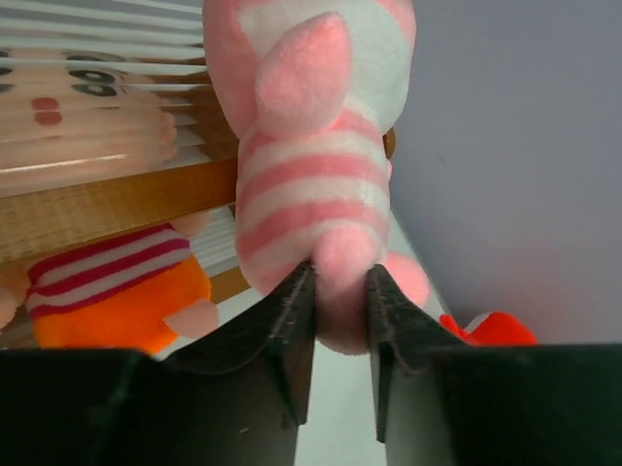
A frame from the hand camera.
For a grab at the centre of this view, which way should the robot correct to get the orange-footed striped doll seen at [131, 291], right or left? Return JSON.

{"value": "left"}

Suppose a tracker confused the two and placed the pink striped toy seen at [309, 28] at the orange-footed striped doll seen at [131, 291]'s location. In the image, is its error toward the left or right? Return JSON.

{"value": "left"}

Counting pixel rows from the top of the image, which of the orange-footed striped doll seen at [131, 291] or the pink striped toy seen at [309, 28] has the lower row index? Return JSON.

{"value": "the pink striped toy"}

